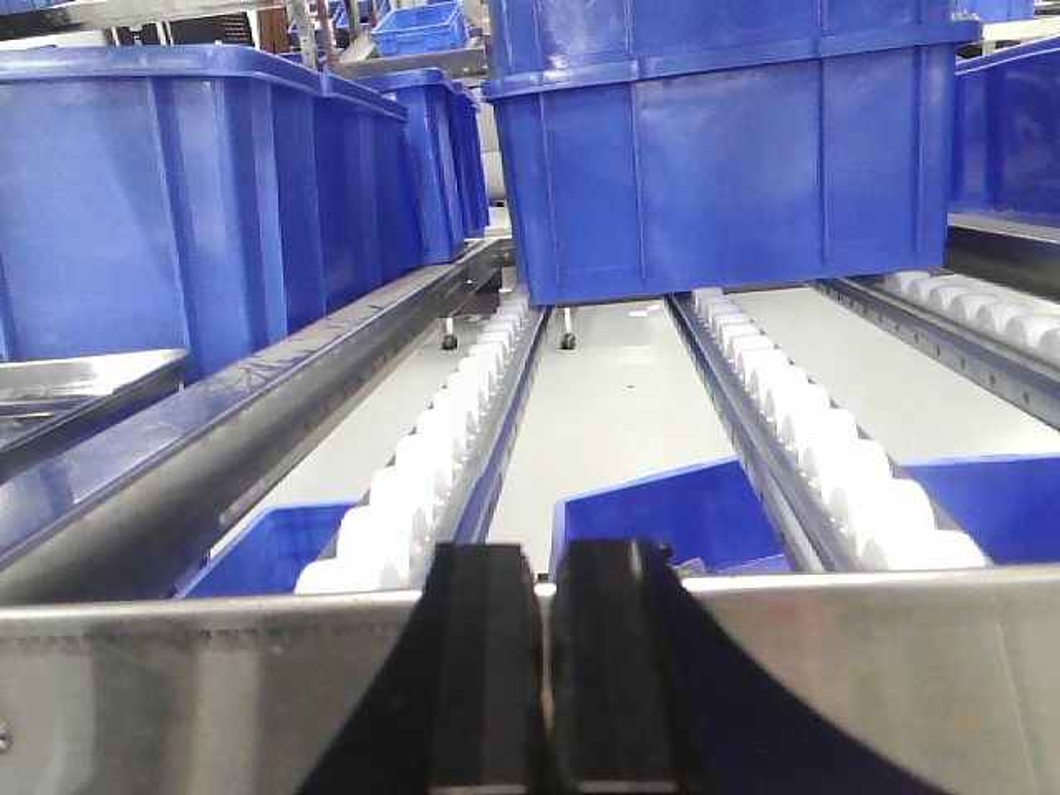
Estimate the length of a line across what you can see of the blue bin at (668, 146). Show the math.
Real size ≈ 33.1 cm
Edges: (504, 163), (951, 119)
Size in the image = sqrt((951 - 504)^2 + (163 - 119)^2) = 449 px
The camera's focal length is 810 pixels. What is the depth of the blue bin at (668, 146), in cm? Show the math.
Depth = focal length * real size / size in the image = 810 * 33.1 / 449 = 59.7 cm
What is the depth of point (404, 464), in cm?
31.0
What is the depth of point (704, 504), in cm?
96.4
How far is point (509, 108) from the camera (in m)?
0.63
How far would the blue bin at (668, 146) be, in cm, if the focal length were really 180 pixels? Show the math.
Depth = focal length * real size / size in the image = 180 * 33.1 / 449 = 13.3 cm
